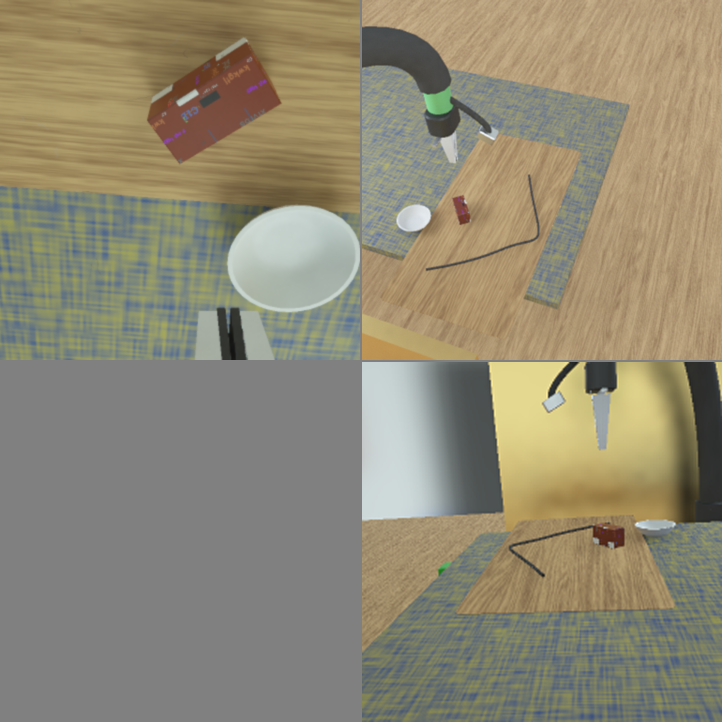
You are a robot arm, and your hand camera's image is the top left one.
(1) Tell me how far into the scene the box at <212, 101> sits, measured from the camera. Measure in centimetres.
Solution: 25.4 cm or so.
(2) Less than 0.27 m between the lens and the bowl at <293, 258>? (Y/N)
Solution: N
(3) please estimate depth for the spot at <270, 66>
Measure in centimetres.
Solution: 28.6 cm, roughly.
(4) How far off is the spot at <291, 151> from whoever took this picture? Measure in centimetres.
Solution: About 31.1 cm.
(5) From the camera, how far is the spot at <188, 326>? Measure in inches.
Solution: Approximately 15.2 in.
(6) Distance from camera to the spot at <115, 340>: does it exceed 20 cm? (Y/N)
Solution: Y
